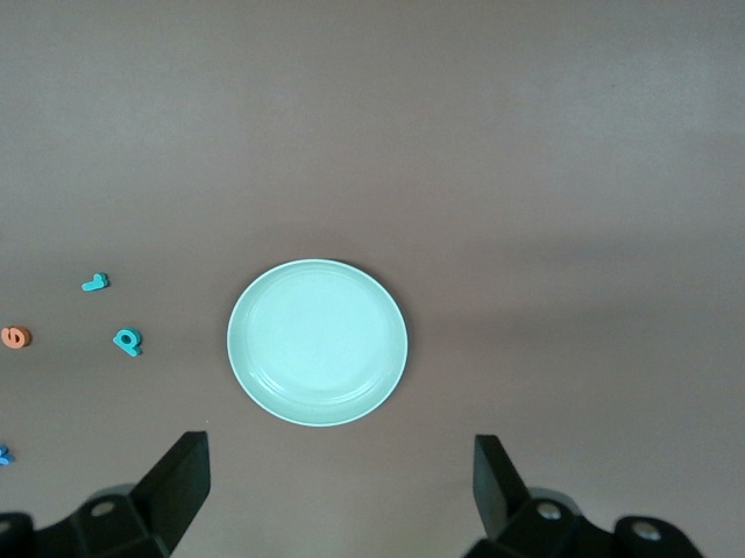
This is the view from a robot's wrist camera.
Distance from the fingertips to the blue plate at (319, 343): 35.8 centimetres.
